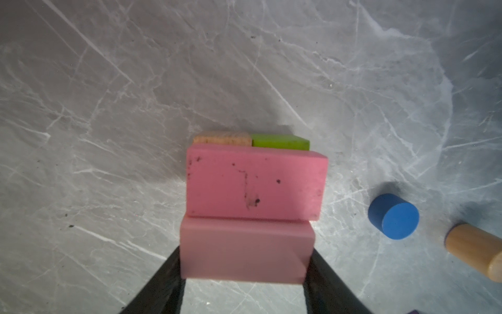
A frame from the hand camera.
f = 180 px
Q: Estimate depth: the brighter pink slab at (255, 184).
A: About 7.6 cm from the camera.
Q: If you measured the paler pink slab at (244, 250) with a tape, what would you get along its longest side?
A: Estimated 6.0 cm.
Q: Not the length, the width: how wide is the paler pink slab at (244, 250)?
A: I'd say 2.9 cm.
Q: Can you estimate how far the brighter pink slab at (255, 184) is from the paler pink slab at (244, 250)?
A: Straight line: 2.9 cm.
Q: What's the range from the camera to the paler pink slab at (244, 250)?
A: It's about 7.9 cm away.
